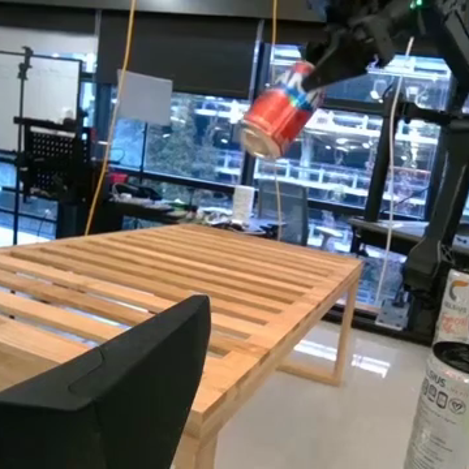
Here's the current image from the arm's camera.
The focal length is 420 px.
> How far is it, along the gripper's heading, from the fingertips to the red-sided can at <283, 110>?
41.5 centimetres
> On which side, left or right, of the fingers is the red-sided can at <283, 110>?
Left
